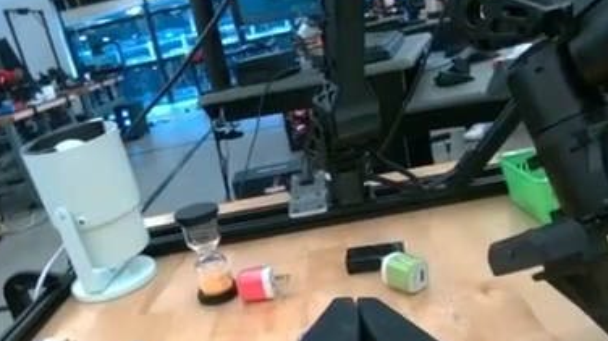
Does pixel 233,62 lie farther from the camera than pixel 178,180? no
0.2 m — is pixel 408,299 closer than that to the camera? no
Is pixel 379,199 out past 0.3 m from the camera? yes
